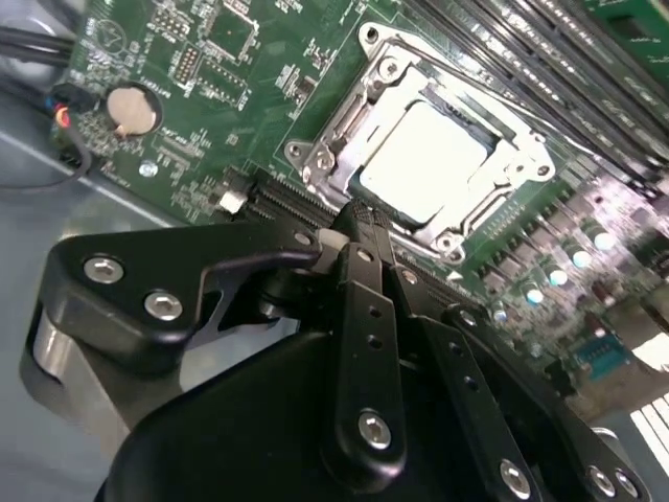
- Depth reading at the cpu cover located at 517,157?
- 17.4cm
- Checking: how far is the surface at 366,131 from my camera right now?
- 16.9cm
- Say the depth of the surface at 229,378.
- 6.8cm
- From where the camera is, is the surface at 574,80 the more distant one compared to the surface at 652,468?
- no
